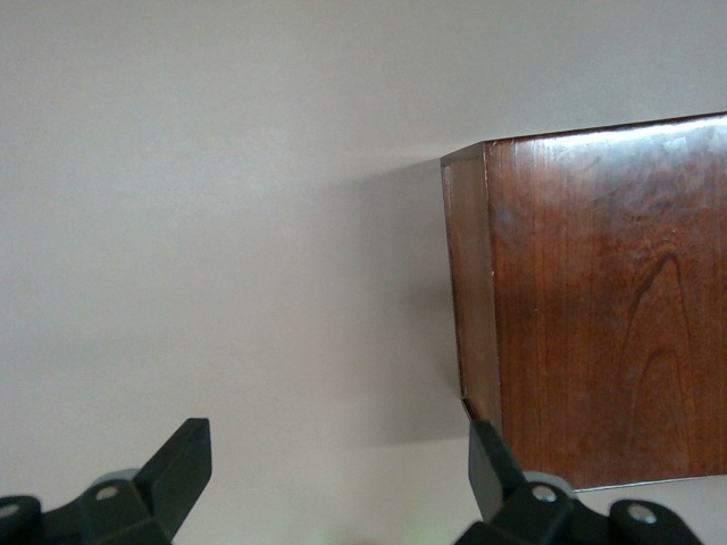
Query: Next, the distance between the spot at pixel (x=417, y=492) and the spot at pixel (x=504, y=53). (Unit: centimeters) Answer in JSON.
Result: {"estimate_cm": 63.2}
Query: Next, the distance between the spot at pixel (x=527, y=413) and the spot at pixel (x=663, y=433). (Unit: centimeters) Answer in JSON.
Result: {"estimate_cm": 13.6}
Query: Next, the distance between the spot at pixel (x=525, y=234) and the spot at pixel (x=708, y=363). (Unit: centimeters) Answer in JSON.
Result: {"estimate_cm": 21.7}
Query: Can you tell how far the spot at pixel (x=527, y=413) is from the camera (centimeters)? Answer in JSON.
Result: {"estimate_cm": 41.6}
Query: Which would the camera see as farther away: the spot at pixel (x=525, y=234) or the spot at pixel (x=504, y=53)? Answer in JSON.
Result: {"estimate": "spot at pixel (x=504, y=53)"}
